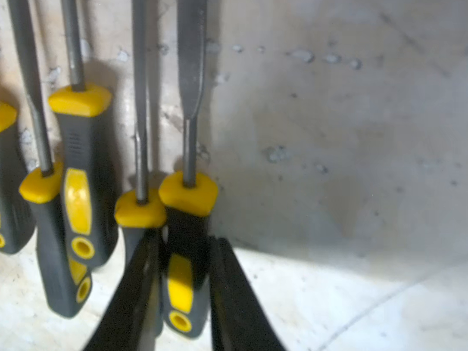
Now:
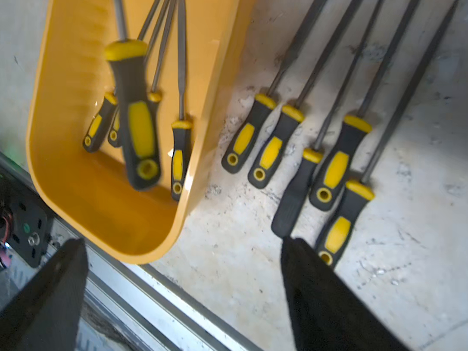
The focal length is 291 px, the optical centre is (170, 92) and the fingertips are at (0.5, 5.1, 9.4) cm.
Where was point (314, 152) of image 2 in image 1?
[40, 183]
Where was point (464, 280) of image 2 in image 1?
[331, 279]
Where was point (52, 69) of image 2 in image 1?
out of view
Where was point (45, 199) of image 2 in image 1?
out of view
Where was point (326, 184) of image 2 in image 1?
[76, 230]
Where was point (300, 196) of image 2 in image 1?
[58, 258]
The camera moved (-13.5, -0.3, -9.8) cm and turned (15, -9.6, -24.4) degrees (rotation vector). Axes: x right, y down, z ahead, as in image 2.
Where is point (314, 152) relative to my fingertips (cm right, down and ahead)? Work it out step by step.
Match in image 1: (40, 183)
Lens distortion: small
Without the rotation = (40, 183) rotated by (-15, 9.6, 24.4) degrees = (43, 207)
Shift in x = 43 − 314 = -271 px
Pixels from centre = 43 − 170 = -127 px
Depth = (focal length × move right − pixels from centre × move ahead) ÷ shift = (291 × (-13.5) − (-127) × (-9.8)) ÷ (-271) = (-3928.5 − 1244.6) ÷ (-271) = -5173.1 ÷ (-271) = 19.1 cm
Right of the camera ≈ 9.5 cm
Down from the camera ≈ 3.7 cm
Offset = (right, down, depth) − fingertips = (9.5, 3.7, 19.1) − (0.5, 5.1, 9.4) = (9.0, -1.4, 9.7) cm
Would closing now pinch that exact spot? no
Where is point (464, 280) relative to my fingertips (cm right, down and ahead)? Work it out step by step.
Match in image 1: (331, 279)
Lens distortion: small
Without the rotation = (331, 279) rotated by (-15, 9.6, 24.4) degrees = (307, 536)
Shift in y = 536 − 280 = 256 px
Pixels from centre = 536 − 92 = 444 px
Depth = (focal length × move down − pixels from centre × move ahead) ÷ shift = (291 × (-0.3) − 444 × (-9.8)) ÷ 256 = (-87.3 − (-4351.2)) ÷ 256 = 4263.9 ÷ 256 = 16.7 cm
Right of the camera ≈ 16.9 cm
Down from the camera ≈ 10.2 cm
Offset = (right, down, depth) − fingertips = (16.9, 10.2, 16.7) − (0.5, 5.1, 9.4) = (16.4, 5.1, 7.3) cm
Would closing now pinch that exact spot? no
